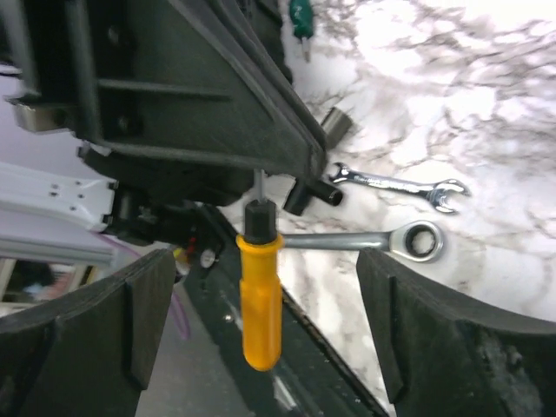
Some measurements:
depth check: pixel (x=330, y=246) beyond pixel (x=478, y=234)?
(A) Yes
(B) No
Answer: A
Check which of pixel (x=182, y=405) and pixel (x=73, y=274) is farther from the camera.
(A) pixel (x=182, y=405)
(B) pixel (x=73, y=274)
Answer: B
Is it the case that pixel (x=261, y=347) lies farther from the camera than pixel (x=347, y=311)?
(A) Yes
(B) No
Answer: B
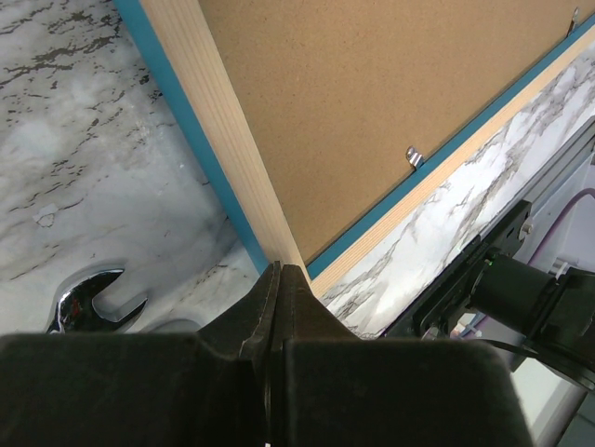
depth check: pixel (x=277, y=283) beyond pixel (x=407, y=334)?
(A) No
(B) Yes
Answer: A
Check which of pixel (x=118, y=71) and pixel (x=416, y=74) is farther from the camera.
(A) pixel (x=416, y=74)
(B) pixel (x=118, y=71)
Answer: A
Is it the case that pixel (x=12, y=182) lies farther from the camera than pixel (x=344, y=113)?
(A) Yes
(B) No
Answer: B
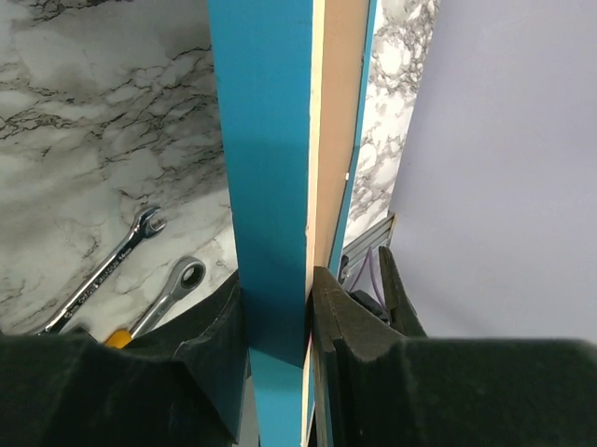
depth check: pixel (x=139, y=268) beyond pixel (x=291, y=141)?
(A) Yes
(B) No
Answer: A
Check which of pixel (x=375, y=133) and pixel (x=487, y=234) is farther from the camera.
(A) pixel (x=375, y=133)
(B) pixel (x=487, y=234)
Answer: B
Is it the case that pixel (x=166, y=293) lies farther from the camera than pixel (x=360, y=327)?
(A) Yes
(B) No
Answer: A
